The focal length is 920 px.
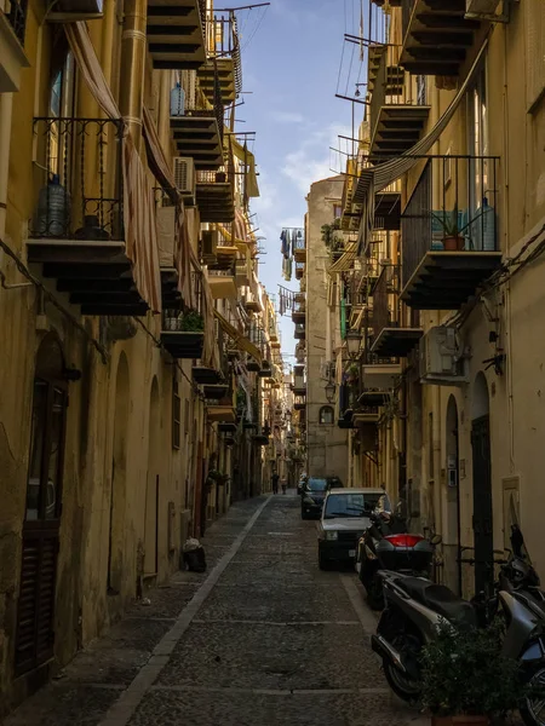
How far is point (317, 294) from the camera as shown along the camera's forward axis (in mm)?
61438

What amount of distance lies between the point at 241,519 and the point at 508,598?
30.0 metres

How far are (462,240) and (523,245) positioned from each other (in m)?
1.36

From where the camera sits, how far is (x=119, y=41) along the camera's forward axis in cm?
1130

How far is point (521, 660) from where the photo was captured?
6434 mm

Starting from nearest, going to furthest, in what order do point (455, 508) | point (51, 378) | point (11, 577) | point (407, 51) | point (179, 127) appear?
point (11, 577) < point (51, 378) < point (407, 51) < point (455, 508) < point (179, 127)

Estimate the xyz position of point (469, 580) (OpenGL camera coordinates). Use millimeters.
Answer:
(2670, -2950, -12500)

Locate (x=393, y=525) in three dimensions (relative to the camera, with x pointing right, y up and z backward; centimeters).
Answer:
(193, -261, -1476)

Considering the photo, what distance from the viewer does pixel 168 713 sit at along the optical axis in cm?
775

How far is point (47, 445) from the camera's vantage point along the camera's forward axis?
8.89 m

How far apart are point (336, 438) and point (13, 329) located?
4840 centimetres

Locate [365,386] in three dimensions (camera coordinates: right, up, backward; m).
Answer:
(2.39, -0.61, -23.81)

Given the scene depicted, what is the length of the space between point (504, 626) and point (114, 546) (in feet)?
23.2

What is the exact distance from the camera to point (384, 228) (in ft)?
68.3

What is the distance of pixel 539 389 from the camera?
29.6 ft

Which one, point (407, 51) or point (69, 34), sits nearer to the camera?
point (69, 34)

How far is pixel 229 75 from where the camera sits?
21141 millimetres

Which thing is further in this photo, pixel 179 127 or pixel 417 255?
pixel 179 127

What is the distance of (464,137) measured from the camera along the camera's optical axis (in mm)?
12992

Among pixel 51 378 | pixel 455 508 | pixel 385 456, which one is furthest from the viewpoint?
pixel 385 456

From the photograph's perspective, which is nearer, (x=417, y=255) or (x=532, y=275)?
(x=532, y=275)

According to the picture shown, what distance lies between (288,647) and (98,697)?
10.2 ft

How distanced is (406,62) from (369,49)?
281 inches
